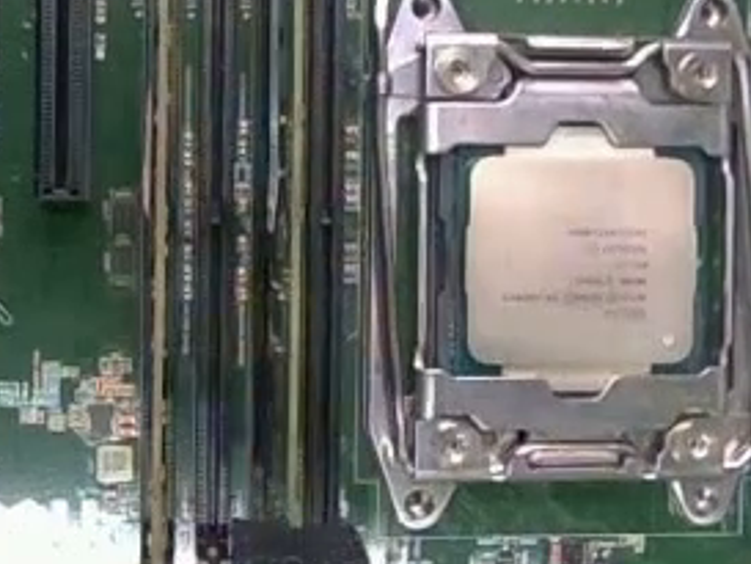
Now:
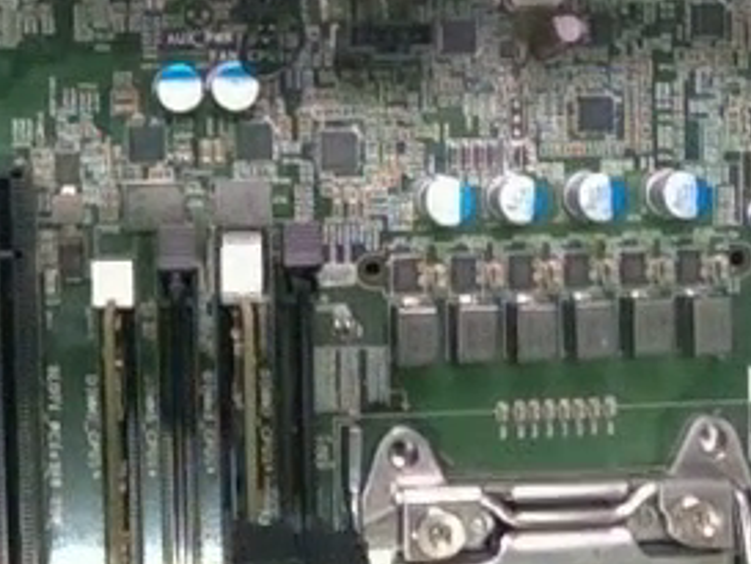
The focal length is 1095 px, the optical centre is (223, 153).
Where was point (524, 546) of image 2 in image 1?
[537, 89]
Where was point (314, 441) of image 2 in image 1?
out of view
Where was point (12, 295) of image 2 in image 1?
out of view
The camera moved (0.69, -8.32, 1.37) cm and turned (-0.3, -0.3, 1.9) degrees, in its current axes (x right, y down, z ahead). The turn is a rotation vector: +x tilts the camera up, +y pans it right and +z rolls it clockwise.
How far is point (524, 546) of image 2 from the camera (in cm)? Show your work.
Same point in image 1: (537, 89)
Lens distortion: small
Corrected for the turn = (537, 89) rotated by (0.3, 0.3, -1.9) degrees = (541, 73)
Parallax in y = 73 - 546 = -473 px
Pixels from centre = 73 - 153 = -80 px
Depth = (focal length * move down - pixels from centre * move ahead) / parallax = (1095 * (-8.32) - (-80) * 1.37) / (-473) = (-9110.4 - (-109.6)) / (-473) = -9000.8 / (-473) = 19.0 cm
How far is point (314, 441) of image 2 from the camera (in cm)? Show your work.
Same point in image 1: out of view, so can't triangulate
Estimated depth: about 18.8 cm
